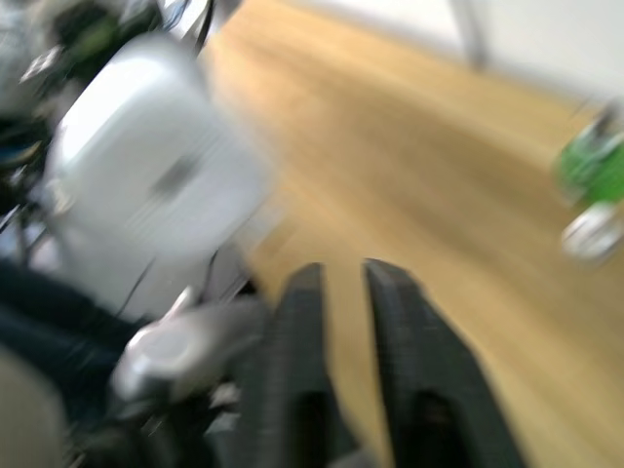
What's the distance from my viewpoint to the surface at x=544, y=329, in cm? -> Approx. 23.6cm.
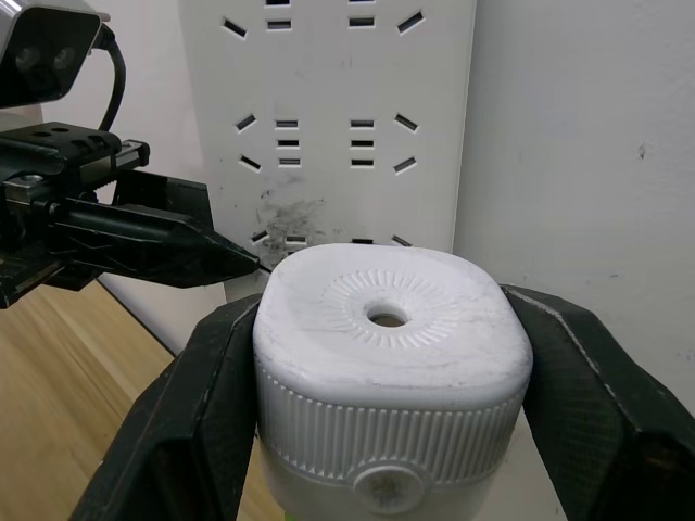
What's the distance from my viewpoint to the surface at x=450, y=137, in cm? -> Approx. 12.6cm.
